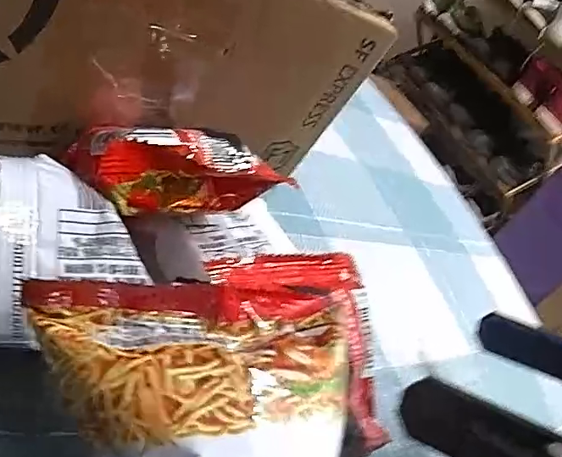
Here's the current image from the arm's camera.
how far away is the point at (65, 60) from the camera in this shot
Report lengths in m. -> I'd say 0.194 m.
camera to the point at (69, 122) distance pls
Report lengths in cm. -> The point at (69, 122) sits about 22.2 cm away.
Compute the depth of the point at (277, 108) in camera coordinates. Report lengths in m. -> The depth is 0.275 m.
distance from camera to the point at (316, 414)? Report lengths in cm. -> 11.2 cm from the camera.
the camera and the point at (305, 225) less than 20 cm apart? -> Nope
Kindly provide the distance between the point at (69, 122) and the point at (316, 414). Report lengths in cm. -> It's about 17.6 cm.
